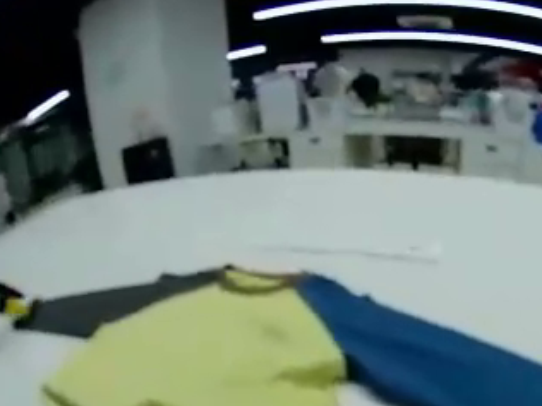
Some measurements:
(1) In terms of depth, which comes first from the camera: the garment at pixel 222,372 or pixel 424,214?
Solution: The garment at pixel 222,372
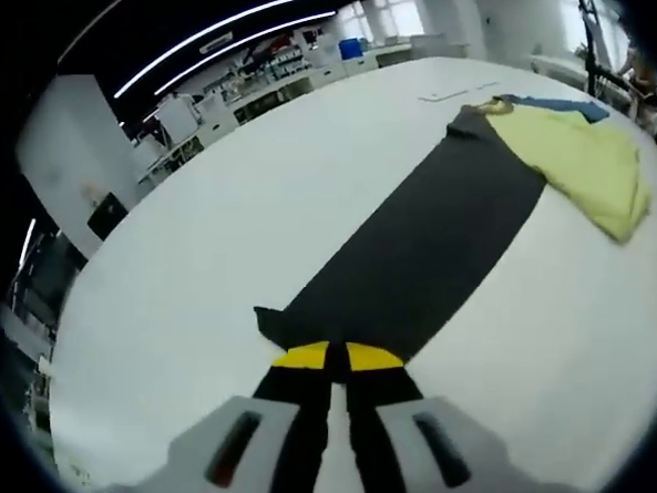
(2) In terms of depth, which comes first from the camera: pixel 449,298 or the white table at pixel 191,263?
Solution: Pixel 449,298
